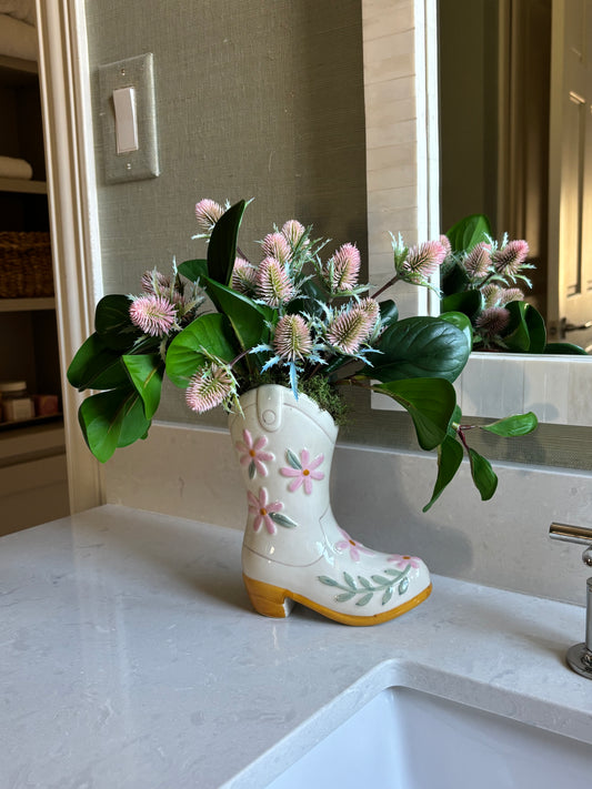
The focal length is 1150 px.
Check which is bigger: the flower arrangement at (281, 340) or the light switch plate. flower arrangement
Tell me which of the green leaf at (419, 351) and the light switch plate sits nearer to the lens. green leaf
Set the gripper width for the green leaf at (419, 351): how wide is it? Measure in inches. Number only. 1.6
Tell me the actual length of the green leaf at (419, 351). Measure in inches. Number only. 3.0
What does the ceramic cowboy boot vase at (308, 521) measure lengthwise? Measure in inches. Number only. 7.2
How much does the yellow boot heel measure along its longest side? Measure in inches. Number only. 1.7
